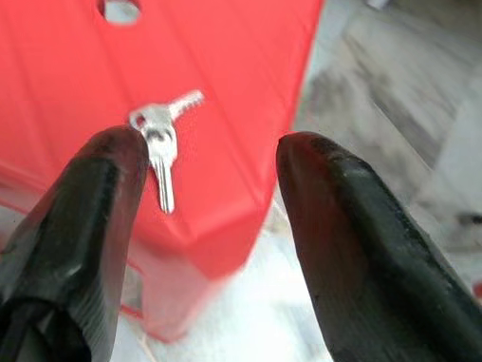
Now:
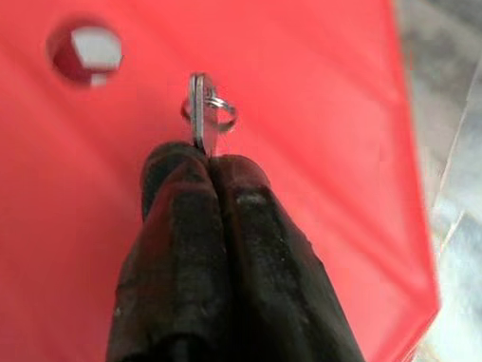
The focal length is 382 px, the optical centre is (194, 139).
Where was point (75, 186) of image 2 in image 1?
[82, 74]
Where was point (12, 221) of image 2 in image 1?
[41, 77]
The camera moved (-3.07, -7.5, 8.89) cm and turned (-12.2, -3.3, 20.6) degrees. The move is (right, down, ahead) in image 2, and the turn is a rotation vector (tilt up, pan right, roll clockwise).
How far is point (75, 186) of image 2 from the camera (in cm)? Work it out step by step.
Same point in image 1: (82, 74)
Lens distortion: small
With the camera's turn undone = (82, 74) rotated by (12.2, 3.3, -20.6) degrees = (69, 32)
Parallax in y = 32 − 186 = -154 px
Pixels from centre = 32 − 139 = -107 px
Depth = (focal length × move down − pixels from centre × move ahead) / parallax = (382 × (-7.5) − (-107) × 8.89) / (-154) = (-2865 − (-951.23)) / (-154) = -1913.77 / (-154) = 12.4 cm
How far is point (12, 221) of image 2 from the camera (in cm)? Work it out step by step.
Same point in image 1: (41, 77)
Lens distortion: small
With the camera's turn undone = (41, 77) rotated by (12.2, 3.3, -20.6) degrees = (33, 50)
Parallax in y = 50 − 221 = -171 px
Pixels from centre = 50 − 139 = -89 px
Depth = (focal length × move down − pixels from centre × move ahead) / parallax = (382 × (-7.5) − (-89) × 8.89) / (-171) = (-2865 − (-791.21)) / (-171) = -2073.79 / (-171) = 12.1 cm
